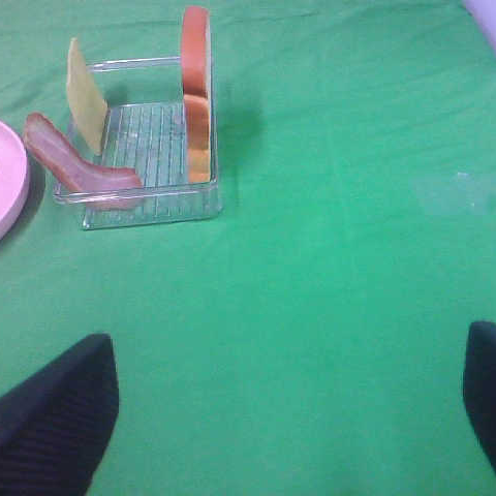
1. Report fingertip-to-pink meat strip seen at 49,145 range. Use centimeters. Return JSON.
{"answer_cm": 36.6}
